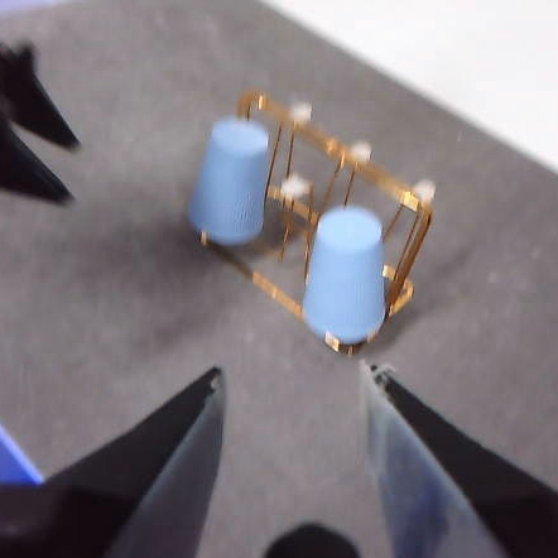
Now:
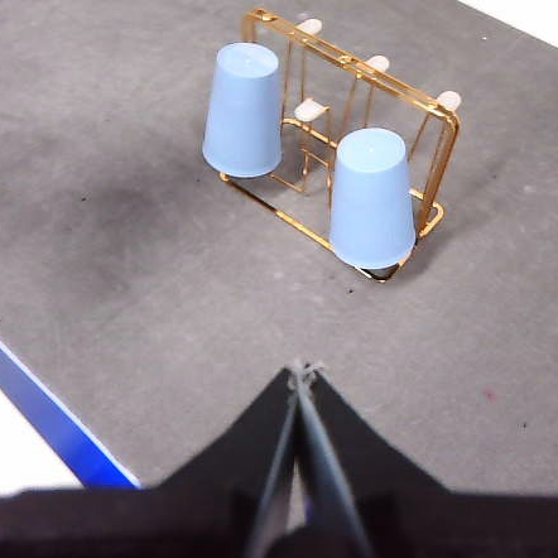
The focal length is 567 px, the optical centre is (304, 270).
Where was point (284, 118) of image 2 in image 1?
[268, 190]
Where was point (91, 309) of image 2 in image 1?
[57, 357]
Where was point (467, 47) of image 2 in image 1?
[443, 142]
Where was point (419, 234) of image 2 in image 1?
[388, 312]
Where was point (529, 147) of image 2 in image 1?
[495, 238]
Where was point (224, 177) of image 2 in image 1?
[205, 239]
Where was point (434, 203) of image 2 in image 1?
[405, 283]
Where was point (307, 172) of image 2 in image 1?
[286, 242]
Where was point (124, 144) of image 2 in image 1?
[110, 198]
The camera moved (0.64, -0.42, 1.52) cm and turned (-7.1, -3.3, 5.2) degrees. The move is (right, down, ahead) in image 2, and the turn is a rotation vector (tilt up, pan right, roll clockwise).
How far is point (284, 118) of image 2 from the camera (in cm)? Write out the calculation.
Same point in image 1: (268, 190)
Lens distortion: small
Corrected for the turn = (268, 190) rotated by (7.1, 3.3, -5.2) degrees = (290, 119)
Parallax in x = 290 - 284 = 6 px, too small to triangulate
Estimated depth ~ 68.4 cm
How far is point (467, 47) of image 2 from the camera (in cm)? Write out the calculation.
Same point in image 1: (443, 142)
Lens distortion: small
Corrected for the turn = (443, 142) rotated by (7.1, 3.3, -5.2) degrees = (468, 48)
Parallax in x = 468 - 467 = 1 px, too small to triangulate
Estimated depth ~ 78.5 cm
